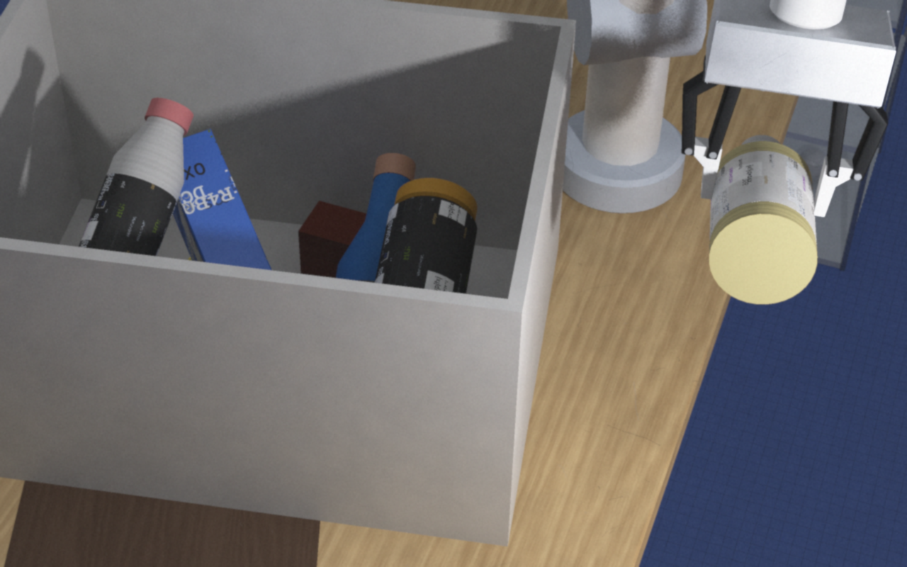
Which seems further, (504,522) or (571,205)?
(571,205)

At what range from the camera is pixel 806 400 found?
96.67 inches

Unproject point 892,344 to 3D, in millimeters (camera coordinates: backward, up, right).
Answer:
(-2540, -92, 656)

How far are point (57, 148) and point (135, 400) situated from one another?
0.985 ft

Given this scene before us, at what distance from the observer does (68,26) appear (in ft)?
4.156

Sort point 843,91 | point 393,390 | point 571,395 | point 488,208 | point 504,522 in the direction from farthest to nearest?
point 488,208 → point 571,395 → point 504,522 → point 393,390 → point 843,91

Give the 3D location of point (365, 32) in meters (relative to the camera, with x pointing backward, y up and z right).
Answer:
(-1.228, 0.181, -0.063)

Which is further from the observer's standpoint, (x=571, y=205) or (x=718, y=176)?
(x=571, y=205)

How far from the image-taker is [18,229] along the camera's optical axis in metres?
1.254

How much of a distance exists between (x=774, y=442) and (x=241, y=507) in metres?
1.378

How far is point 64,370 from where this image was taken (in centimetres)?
108.7

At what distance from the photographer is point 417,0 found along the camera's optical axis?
1606 mm

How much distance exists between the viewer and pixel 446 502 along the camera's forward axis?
111.7 cm

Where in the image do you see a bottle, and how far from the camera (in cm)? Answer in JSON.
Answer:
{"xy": [762, 222], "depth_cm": 99.4}

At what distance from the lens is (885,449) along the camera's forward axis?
94.05 inches

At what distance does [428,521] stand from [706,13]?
1.446 feet

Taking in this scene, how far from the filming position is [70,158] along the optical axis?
4.422 feet

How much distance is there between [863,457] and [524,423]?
1328 mm
